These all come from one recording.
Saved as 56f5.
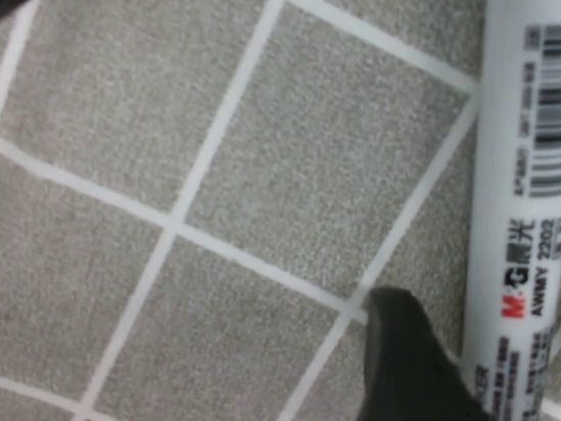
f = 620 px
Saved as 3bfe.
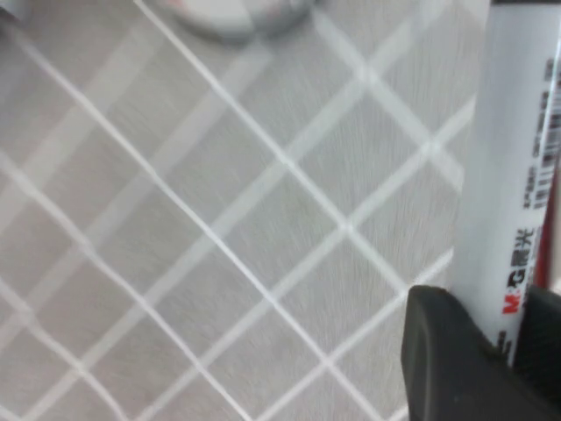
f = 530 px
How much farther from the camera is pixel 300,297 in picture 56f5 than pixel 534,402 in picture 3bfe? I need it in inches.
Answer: 2.2 inches
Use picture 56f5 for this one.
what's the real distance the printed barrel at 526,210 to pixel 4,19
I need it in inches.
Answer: 3.8 inches
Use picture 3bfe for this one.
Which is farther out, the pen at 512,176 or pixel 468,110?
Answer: pixel 468,110
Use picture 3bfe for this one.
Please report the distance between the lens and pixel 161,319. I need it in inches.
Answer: 10.2 inches
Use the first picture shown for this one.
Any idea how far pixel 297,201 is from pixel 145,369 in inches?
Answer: 1.9 inches
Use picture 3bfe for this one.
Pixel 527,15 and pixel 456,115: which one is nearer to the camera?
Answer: pixel 527,15
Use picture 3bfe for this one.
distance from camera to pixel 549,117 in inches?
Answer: 3.4 inches
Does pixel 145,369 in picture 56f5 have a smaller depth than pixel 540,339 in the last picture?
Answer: no
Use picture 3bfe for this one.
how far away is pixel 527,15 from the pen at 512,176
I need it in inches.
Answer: 1.0 inches
